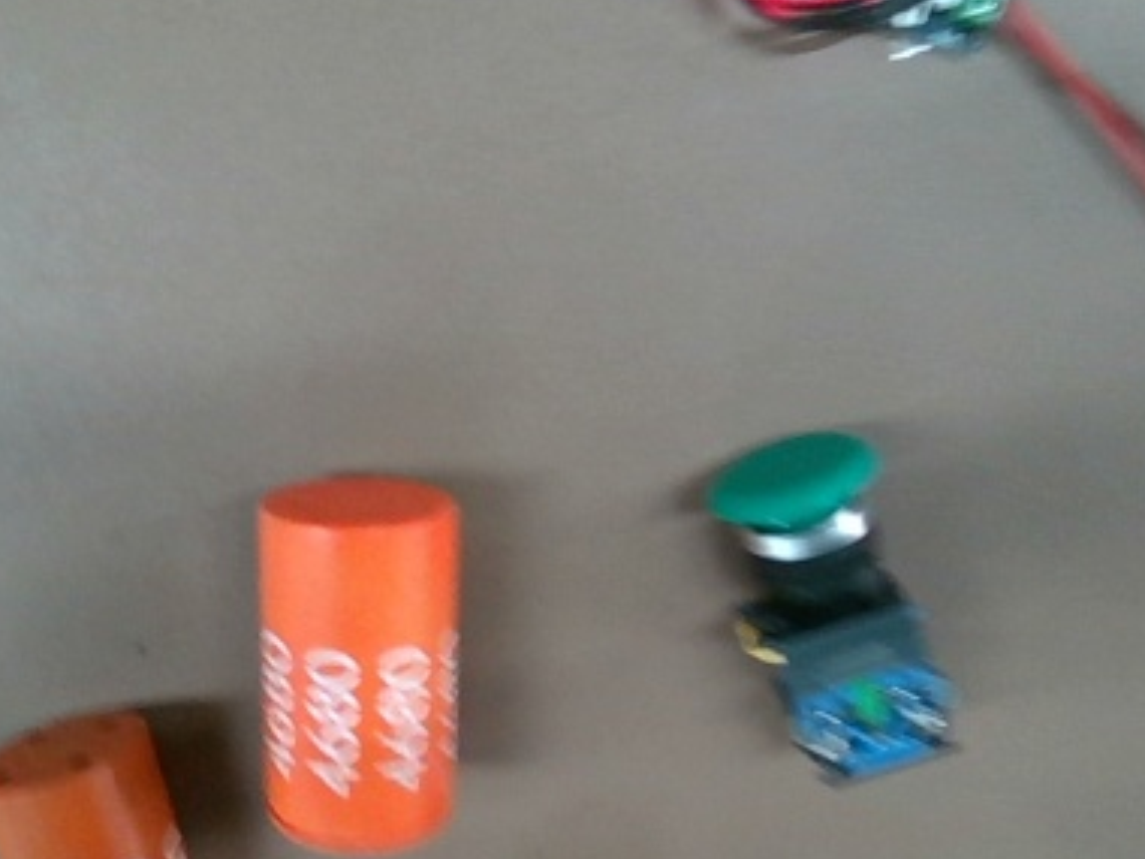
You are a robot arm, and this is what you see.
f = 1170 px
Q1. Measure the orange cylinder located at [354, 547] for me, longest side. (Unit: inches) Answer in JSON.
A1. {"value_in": 3.5}

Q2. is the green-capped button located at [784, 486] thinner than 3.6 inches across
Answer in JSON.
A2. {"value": true}

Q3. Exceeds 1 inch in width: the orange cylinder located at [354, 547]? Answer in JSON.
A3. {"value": true}

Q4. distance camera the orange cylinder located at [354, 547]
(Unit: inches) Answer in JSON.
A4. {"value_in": 10.1}

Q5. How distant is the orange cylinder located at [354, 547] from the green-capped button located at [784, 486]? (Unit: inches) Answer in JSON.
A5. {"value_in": 3.8}

